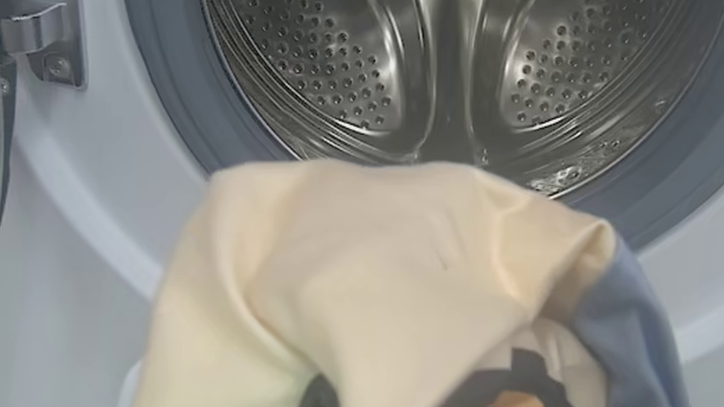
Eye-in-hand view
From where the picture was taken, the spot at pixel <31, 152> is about 352 millimeters away.
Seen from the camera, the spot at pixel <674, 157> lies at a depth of 359 millimeters.
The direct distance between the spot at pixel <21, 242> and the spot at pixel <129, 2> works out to 148 millimeters.
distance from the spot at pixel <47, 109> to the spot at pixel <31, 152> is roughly 23 millimeters
